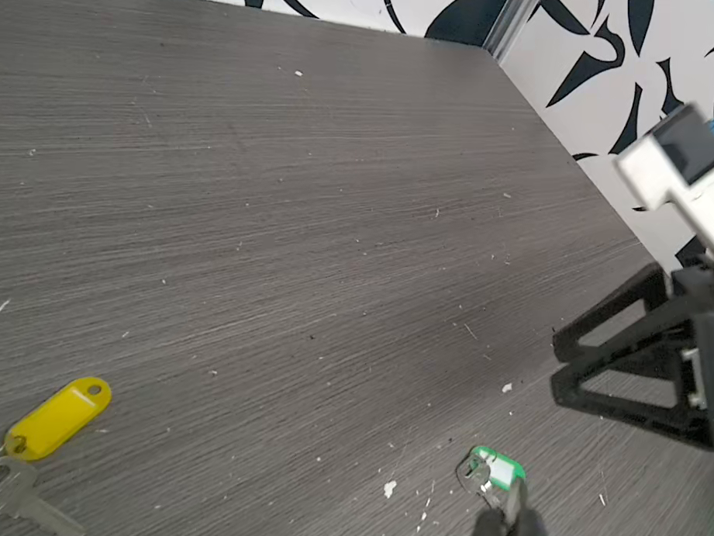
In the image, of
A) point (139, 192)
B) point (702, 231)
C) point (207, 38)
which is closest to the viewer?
point (702, 231)

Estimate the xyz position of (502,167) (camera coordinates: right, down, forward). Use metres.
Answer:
(0.192, -0.123, 0.651)

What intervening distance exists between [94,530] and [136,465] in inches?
1.26

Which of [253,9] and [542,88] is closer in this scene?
[253,9]

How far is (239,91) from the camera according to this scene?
55.2 centimetres

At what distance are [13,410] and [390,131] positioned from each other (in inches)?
16.04

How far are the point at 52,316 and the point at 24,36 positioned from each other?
0.832ft

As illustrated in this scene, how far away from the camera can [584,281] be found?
56.6cm

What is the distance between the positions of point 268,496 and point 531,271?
0.34 meters

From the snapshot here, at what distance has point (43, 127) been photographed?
44.7 cm

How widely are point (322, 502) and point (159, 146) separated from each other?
0.29m

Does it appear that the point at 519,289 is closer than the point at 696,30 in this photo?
Yes

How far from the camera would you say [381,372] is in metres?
0.41

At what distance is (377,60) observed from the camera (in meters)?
0.69

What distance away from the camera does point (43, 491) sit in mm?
310

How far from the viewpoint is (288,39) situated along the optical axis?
641mm

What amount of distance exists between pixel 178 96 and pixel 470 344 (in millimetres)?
329

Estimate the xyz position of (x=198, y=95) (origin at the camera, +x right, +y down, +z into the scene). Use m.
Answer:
(-0.134, -0.149, 0.528)

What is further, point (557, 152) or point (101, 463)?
point (557, 152)

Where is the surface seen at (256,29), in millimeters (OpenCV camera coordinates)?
(-103, -253, 630)

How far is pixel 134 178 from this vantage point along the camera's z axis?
1.462 ft

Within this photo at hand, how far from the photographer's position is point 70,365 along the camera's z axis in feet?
1.15

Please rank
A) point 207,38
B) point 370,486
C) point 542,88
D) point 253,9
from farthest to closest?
1. point 542,88
2. point 253,9
3. point 207,38
4. point 370,486
